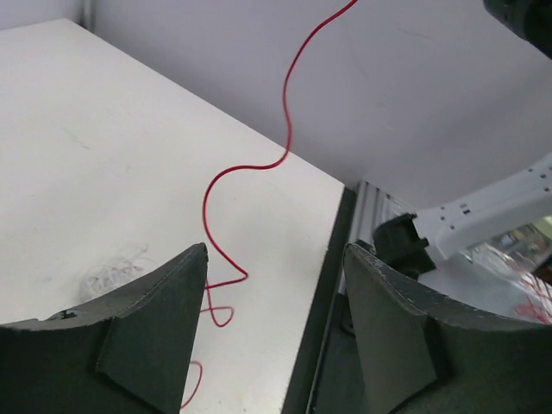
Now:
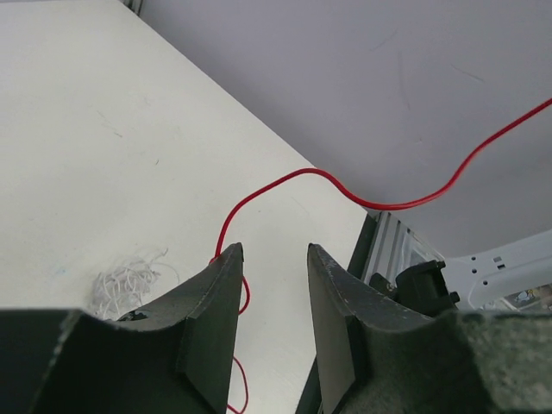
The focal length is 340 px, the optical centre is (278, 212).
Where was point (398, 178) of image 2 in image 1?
[368, 147]
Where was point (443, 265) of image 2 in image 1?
[415, 216]
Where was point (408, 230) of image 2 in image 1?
[387, 196]
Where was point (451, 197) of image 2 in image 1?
[422, 157]
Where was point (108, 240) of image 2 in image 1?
[88, 245]
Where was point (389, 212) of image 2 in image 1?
[366, 181]
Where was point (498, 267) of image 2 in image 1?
[464, 213]
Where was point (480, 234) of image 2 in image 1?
[456, 187]
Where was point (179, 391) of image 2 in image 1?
on the gripper
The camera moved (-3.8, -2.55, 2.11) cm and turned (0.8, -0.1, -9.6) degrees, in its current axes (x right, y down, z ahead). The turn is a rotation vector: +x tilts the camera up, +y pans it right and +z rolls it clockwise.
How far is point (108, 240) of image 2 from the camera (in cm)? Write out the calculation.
Same point in image 1: (88, 245)
Lens distortion: small
Without the rotation = (88, 245) rotated by (-0.8, 0.1, 9.6) degrees = (85, 218)
Parallax in x = 85 - 108 = -23 px
Pixels from centre = 85 - 278 = -193 px
Depth = (focal length * move right - pixels from centre * move ahead) / parallax = (340 * (-3.8) - (-193) * 2.11) / (-23) = (-1292 - (-407.23)) / (-23) = -884.77 / (-23) = 38.5 cm
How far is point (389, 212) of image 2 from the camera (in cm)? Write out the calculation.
Same point in image 1: (366, 181)
Lens distortion: small
Without the rotation = (366, 181) rotated by (-0.8, 0.1, 9.6) degrees = (370, 201)
Parallax in x = 370 - 389 = -19 px
Pixels from centre = 370 - 278 = 92 px
Depth = (focal length * move right - pixels from centre * move ahead) / parallax = (340 * (-3.8) - 92 * 2.11) / (-19) = (-1292 - 194.12) / (-19) = -1486.12 / (-19) = 78.2 cm
